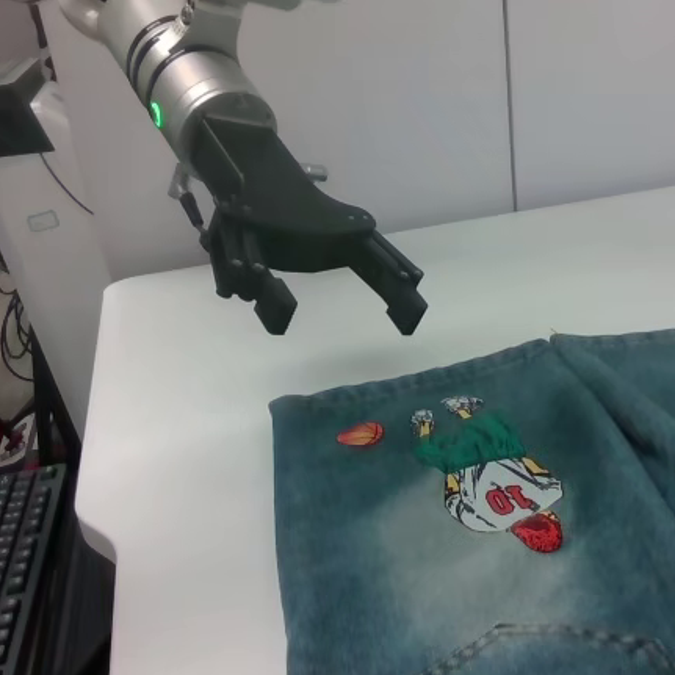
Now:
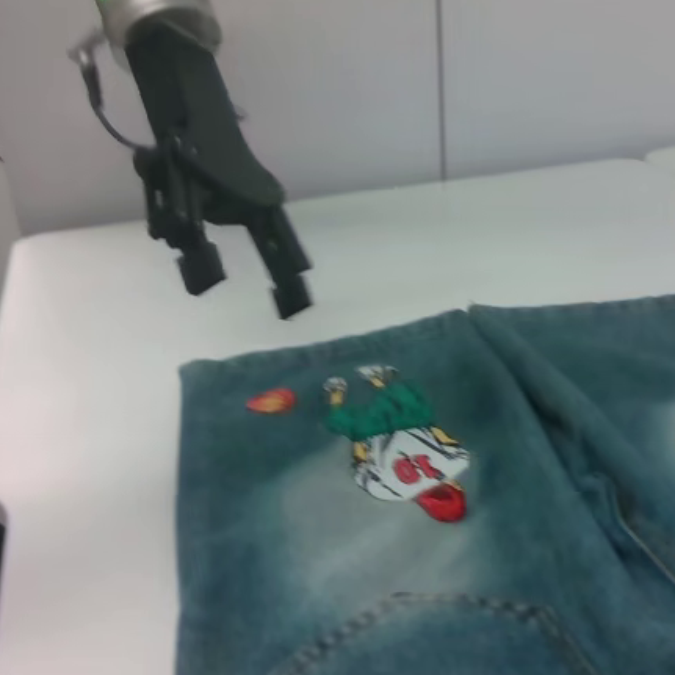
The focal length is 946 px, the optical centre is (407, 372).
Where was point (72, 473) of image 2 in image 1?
[175, 509]
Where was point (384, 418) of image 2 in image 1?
[474, 450]
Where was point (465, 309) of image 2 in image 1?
[548, 338]
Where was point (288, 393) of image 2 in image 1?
[377, 427]
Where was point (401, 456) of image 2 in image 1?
[494, 487]
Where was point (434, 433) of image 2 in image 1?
[525, 463]
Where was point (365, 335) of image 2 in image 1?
[449, 368]
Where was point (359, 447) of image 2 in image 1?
[451, 478]
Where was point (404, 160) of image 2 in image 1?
[477, 193]
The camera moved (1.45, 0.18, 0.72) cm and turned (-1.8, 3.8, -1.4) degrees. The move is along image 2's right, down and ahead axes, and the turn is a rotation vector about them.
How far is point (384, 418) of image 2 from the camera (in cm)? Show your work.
Same point in image 1: (474, 450)
Lens distortion: small
Without the rotation = (474, 450) rotated by (1.8, -3.8, 1.4) degrees = (410, 421)
Parallax in x = 410 - 384 = 26 px
Pixels from centre = 410 - 407 = 3 px
Depth = (focal length * move right - pixels from centre * move ahead) / parallax = (946 * 1.45 - 3 * 0.72) / 26 = (1371.7 - 2.16) / 26 = 1369.54 / 26 = 52.7 cm
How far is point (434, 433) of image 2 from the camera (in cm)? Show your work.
Same point in image 1: (525, 463)
Lens distortion: small
Without the rotation = (525, 463) rotated by (1.8, -3.8, 1.4) degrees = (460, 435)
Parallax in x = 460 - 434 = 26 px
Pixels from centre = 460 - 407 = 53 px
Depth = (focal length * move right - pixels from centre * move ahead) / parallax = (946 * 1.45 - 53 * 0.72) / 26 = (1371.7 - 38.16) / 26 = 1333.54 / 26 = 51.3 cm
